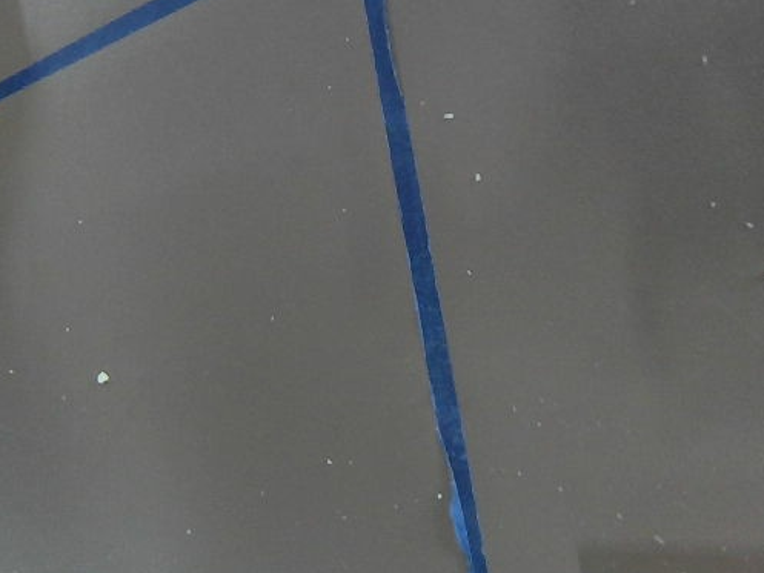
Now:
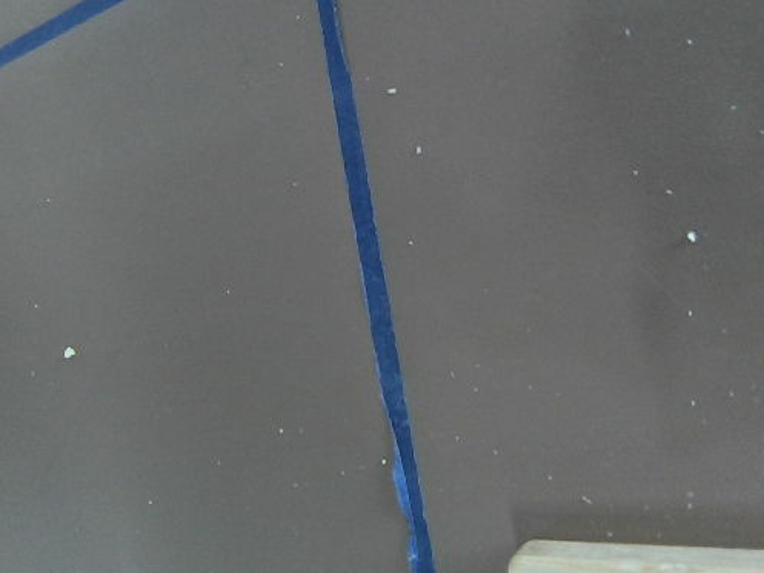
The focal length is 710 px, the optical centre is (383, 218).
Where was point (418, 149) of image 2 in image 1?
[478, 177]
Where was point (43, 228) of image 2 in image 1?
[75, 250]
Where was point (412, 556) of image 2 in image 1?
out of view
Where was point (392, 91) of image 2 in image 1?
[449, 116]
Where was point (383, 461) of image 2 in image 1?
[439, 496]
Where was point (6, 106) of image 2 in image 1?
[35, 125]
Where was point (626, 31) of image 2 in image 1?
[702, 58]
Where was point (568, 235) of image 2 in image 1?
[639, 268]
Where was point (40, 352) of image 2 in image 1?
[72, 377]
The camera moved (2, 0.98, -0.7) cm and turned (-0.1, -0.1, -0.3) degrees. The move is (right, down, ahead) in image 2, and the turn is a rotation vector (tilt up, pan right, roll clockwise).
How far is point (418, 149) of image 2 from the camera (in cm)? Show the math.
Match in image 1: (478, 177)
Lens distortion: small
Corrected for the turn = (478, 177) rotated by (0.1, 0.1, 0.3) degrees = (479, 176)
Disparity in x = 479 - 418 = 61 px
Pixels from centre = 479 - 383 = 96 px
Depth = (focal length * move right - pixels from centre * move ahead) / disparity = (710 * 2 - 96 * (-0.7)) / 61 = (1420 - (-67.2)) / 61 = 1487.2 / 61 = 24.4 cm
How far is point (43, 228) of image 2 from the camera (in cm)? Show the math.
Match in image 1: (75, 250)
Lens distortion: small
Corrected for the turn = (75, 250) rotated by (0.1, 0.1, 0.3) degrees = (76, 247)
Disparity in x = 76 - 43 = 33 px
Pixels from centre = 76 - 383 = -307 px
Depth = (focal length * move right - pixels from centre * move ahead) / disparity = (710 * 2 - (-307) * (-0.7)) / 33 = (1420 - 214.9) / 33 = 1205.1 / 33 = 36.5 cm
